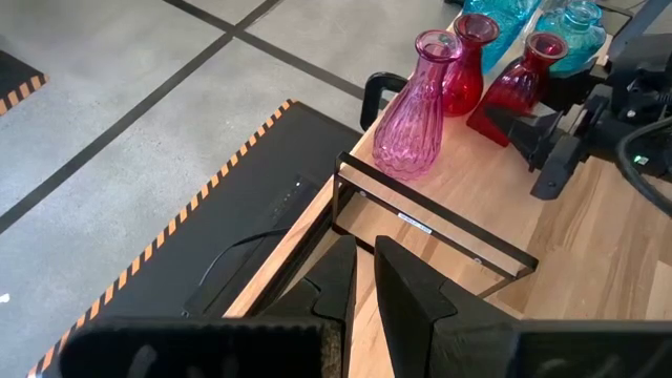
Find the distance between the pale shelf board located at (454, 173) and the camera. 0.361 meters or so.
The spot at pixel (144, 23): more than 3.1 meters from the lens or not? No.
For this photo, is the spot at pixel (358, 47) or the spot at pixel (568, 67) closer to the camera? The spot at pixel (568, 67) is closest.
closest to cam between the spot at pixel (554, 174) and the spot at pixel (331, 296)? The spot at pixel (331, 296) is closest.
